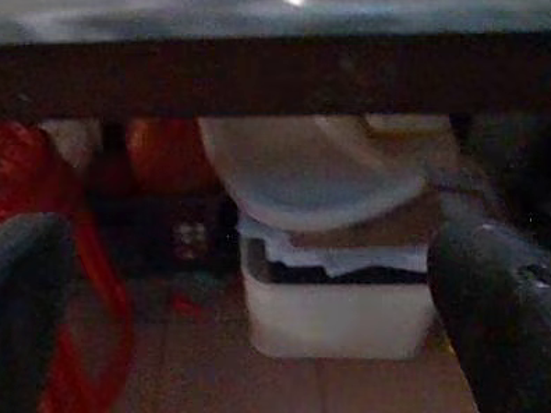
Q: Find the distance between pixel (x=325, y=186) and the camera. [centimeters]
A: 86.1
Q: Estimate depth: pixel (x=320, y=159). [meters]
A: 0.899
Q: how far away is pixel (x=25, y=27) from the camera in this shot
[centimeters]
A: 32.9
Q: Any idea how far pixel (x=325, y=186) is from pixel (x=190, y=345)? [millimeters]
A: 349
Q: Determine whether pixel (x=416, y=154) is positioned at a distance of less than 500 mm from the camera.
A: no
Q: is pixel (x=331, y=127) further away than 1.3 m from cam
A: no
